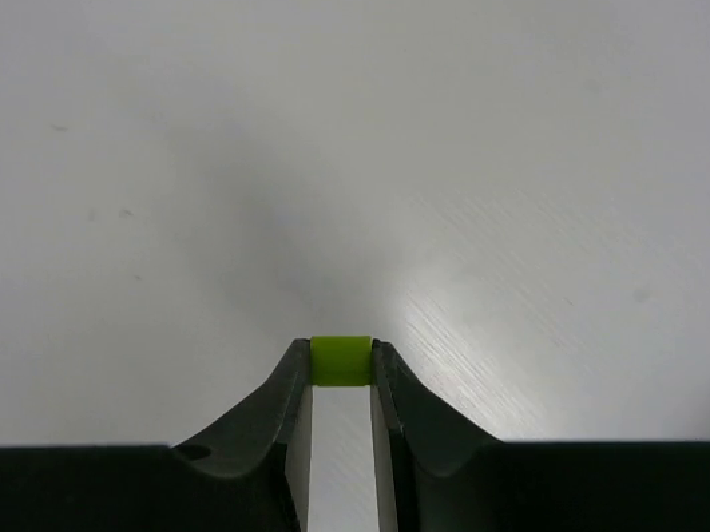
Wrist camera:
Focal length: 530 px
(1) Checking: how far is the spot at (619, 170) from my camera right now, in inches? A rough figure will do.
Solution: Roughly 13 in.
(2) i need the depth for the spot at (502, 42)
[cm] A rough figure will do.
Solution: It's 33 cm away.
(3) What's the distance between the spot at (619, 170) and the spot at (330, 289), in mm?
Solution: Roughly 195 mm.
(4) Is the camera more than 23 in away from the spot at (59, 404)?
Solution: no
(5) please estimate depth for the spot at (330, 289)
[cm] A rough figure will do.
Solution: The spot at (330, 289) sits about 33 cm away.
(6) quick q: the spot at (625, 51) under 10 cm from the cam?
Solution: no
